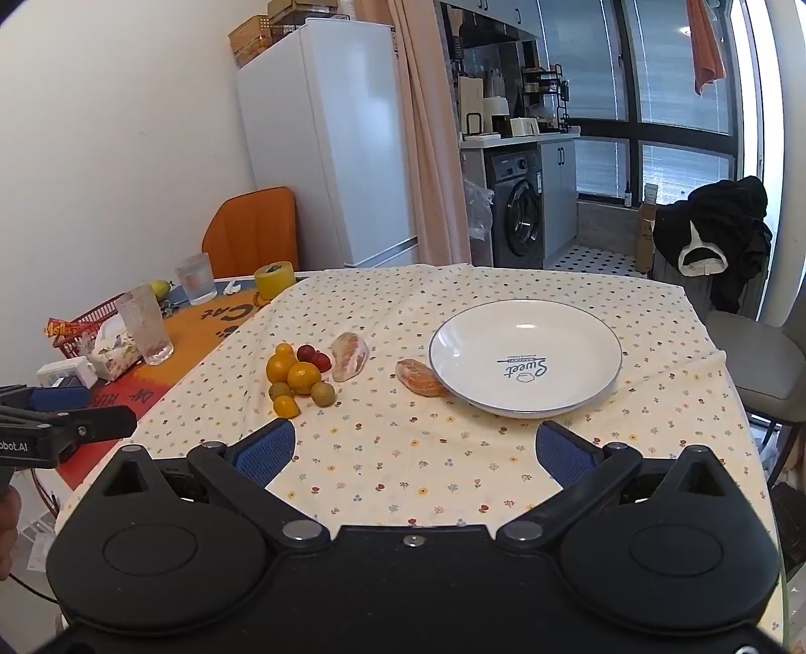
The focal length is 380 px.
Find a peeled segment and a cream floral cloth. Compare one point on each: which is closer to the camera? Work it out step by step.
Peeled segment: at (351, 352), depth ≈ 45.2 cm
Cream floral cloth: at (390, 455), depth ≈ 32.7 cm
Depths: 32.7 < 45.2
Answer: cream floral cloth
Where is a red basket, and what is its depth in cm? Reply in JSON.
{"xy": [93, 325], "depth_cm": 53.3}
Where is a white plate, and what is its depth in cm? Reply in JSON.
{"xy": [513, 357], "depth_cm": 42.0}
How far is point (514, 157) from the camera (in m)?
1.76
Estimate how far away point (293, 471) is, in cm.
31.7
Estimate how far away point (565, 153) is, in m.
2.22
